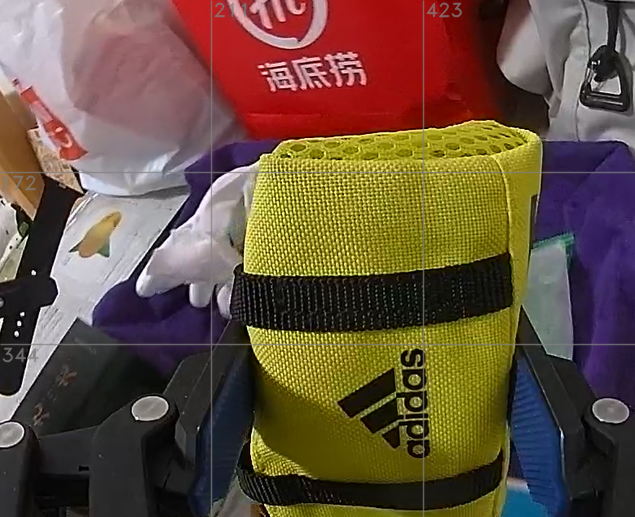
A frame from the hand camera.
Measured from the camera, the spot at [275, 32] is 34 centimetres away.
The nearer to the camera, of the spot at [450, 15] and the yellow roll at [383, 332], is the yellow roll at [383, 332].
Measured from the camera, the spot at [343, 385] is 10 centimetres away.
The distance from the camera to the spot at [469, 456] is 10 centimetres.
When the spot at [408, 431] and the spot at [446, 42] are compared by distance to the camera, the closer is the spot at [408, 431].
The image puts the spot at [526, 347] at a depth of 10 centimetres.
